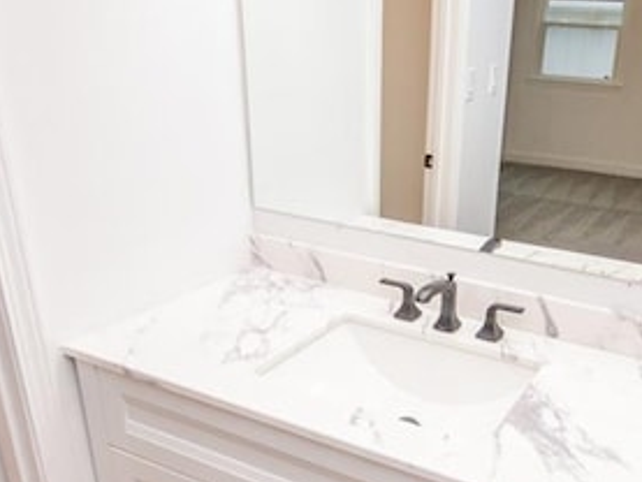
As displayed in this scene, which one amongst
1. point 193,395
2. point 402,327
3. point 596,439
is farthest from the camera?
point 402,327

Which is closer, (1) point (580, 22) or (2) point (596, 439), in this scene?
(2) point (596, 439)

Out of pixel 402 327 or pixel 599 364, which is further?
pixel 402 327

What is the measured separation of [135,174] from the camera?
1.40 metres

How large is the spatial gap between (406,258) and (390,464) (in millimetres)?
648

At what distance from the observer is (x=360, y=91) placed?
5.34ft

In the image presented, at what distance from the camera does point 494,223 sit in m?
1.40

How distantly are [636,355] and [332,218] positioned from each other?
31.5 inches

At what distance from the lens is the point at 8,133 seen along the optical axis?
117 cm

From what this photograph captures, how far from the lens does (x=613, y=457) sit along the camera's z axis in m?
0.86

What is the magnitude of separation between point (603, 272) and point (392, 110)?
2.17 feet

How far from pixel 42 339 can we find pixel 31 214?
0.22 meters

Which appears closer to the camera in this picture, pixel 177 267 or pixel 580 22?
pixel 580 22

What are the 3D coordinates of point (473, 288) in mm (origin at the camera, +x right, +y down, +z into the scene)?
(342, 105, 1361)

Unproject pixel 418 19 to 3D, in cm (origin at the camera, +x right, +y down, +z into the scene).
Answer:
(24, -51, 151)

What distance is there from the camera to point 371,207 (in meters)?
1.61

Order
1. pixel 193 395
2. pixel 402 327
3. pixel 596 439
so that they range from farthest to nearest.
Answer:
1. pixel 402 327
2. pixel 193 395
3. pixel 596 439

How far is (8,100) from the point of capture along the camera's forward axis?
3.81 ft

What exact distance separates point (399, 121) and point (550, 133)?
1.27ft

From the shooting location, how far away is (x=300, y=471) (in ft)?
3.49

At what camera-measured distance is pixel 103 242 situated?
1.36m

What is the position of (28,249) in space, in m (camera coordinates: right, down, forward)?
(-0.47, 0.02, 1.22)

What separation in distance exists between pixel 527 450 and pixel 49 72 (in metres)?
1.00
